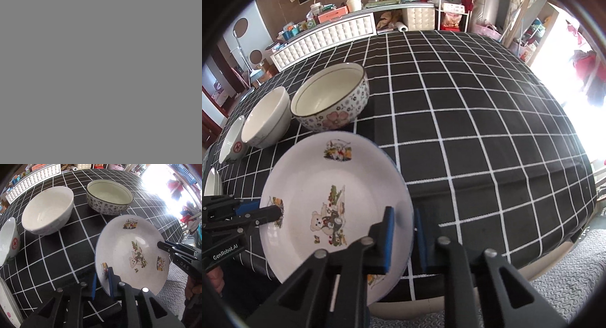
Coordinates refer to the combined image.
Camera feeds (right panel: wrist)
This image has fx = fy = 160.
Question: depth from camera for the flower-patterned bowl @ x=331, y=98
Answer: 7.6in

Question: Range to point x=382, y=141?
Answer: 7.1in

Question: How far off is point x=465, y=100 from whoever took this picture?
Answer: 7.8in

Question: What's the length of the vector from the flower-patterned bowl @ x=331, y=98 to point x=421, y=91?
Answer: 5.4in

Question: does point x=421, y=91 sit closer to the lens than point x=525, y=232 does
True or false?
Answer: false

